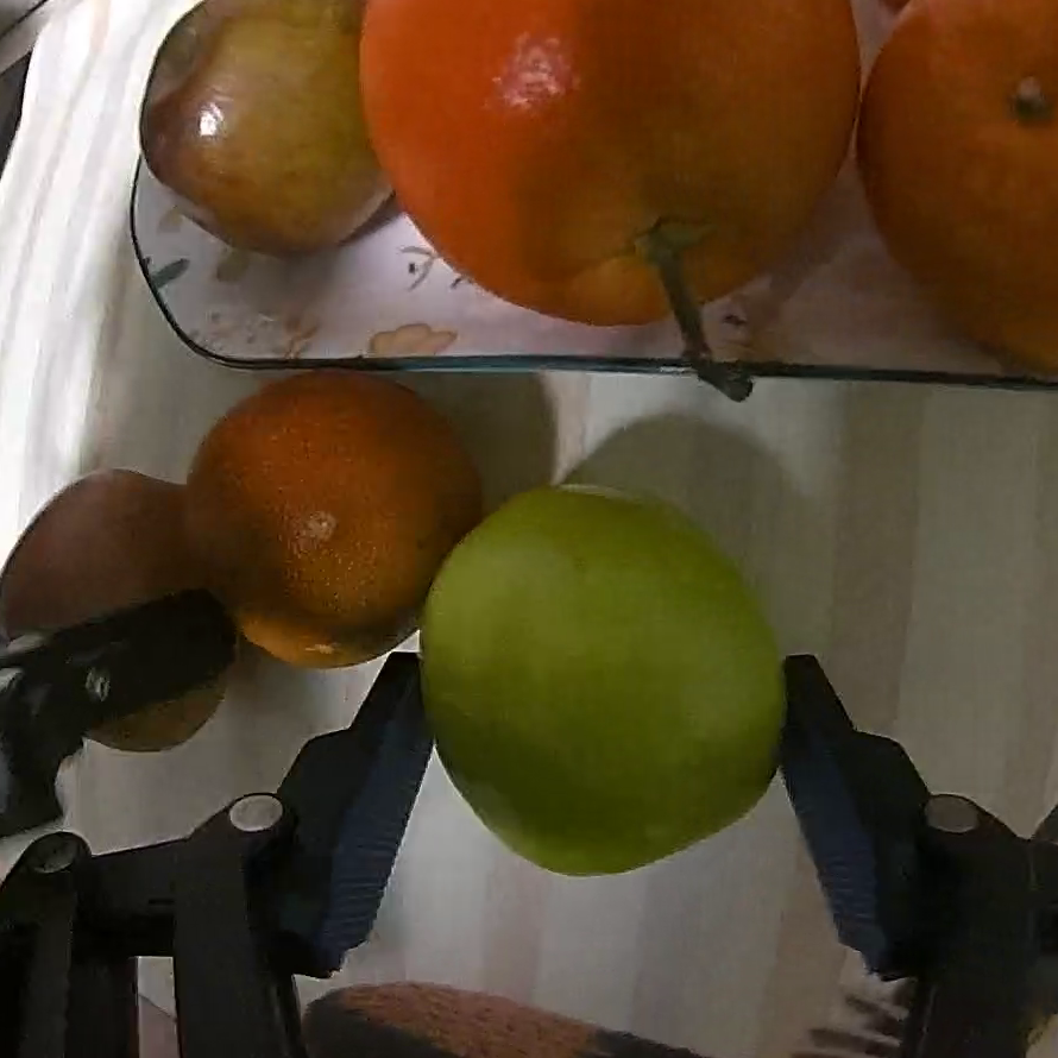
How far away does the loose mandarin sit from the point where this was shot in m?
0.107 metres
Width of the green apple please. Use m.
0.051 metres
